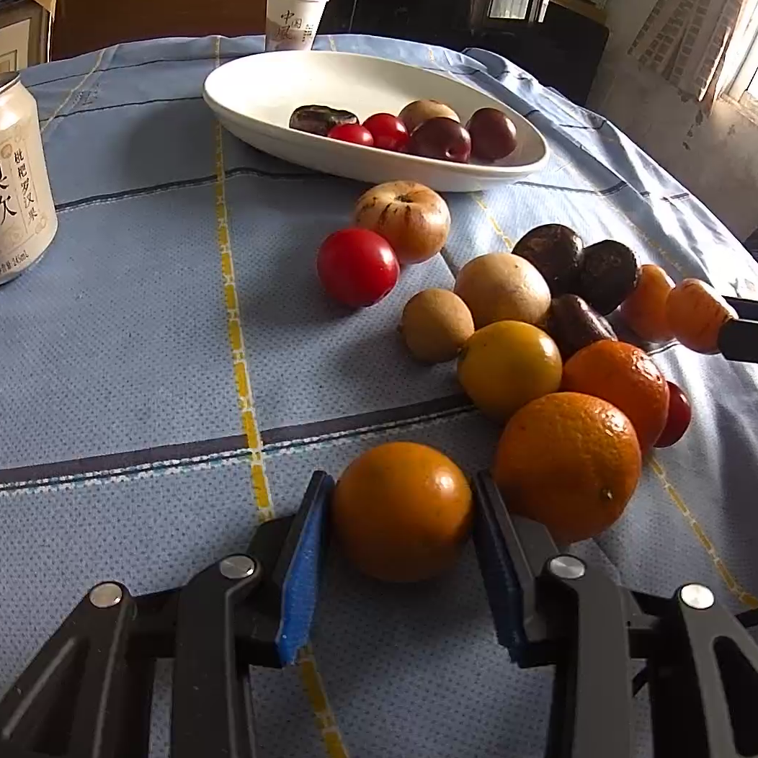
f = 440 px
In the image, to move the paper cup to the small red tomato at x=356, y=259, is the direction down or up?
down
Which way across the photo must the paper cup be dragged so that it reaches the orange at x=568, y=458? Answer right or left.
right
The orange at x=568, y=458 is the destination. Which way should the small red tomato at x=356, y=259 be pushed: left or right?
right
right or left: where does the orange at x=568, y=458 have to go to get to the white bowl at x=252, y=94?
left
